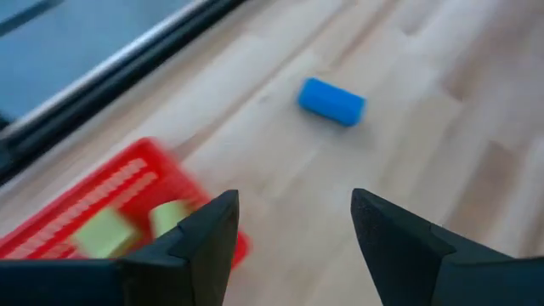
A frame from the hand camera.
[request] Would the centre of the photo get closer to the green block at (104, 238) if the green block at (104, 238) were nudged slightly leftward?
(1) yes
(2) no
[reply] 2
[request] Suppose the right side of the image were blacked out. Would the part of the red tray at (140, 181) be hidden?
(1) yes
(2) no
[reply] 2
